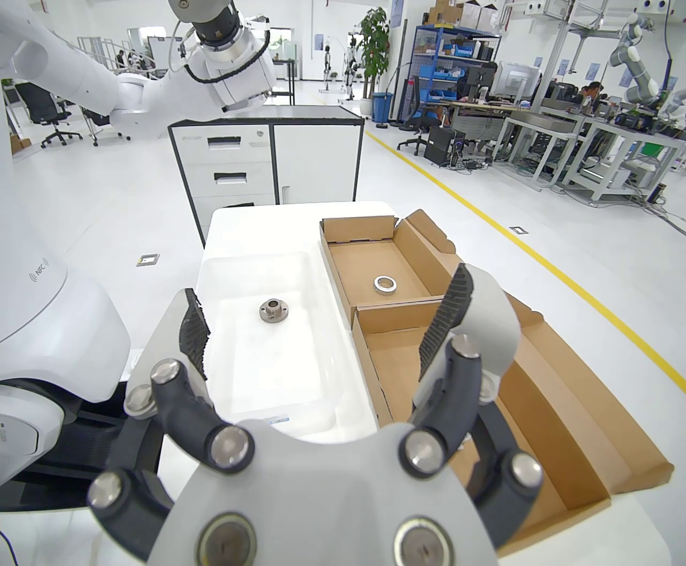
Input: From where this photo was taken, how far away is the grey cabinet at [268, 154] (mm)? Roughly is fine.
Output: 1052 millimetres
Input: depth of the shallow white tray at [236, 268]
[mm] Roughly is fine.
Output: 510 millimetres
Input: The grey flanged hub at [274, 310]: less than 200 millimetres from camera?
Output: No
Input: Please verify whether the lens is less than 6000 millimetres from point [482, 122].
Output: Yes
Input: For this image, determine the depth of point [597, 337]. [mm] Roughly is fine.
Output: 1354 millimetres
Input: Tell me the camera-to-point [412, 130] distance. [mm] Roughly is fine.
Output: 4800 millimetres
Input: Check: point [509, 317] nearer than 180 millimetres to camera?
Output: Yes
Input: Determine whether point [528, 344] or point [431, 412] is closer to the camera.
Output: Point [431, 412]
